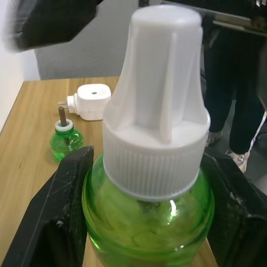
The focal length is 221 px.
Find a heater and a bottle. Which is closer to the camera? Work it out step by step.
Heater: at (88, 101), depth ≈ 35.0 cm
Bottle: at (147, 205), depth ≈ 6.0 cm
Depths: 6.0 < 35.0
Closer to the camera: bottle
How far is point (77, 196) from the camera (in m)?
0.065
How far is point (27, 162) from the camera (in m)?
0.282
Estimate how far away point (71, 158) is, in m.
0.076
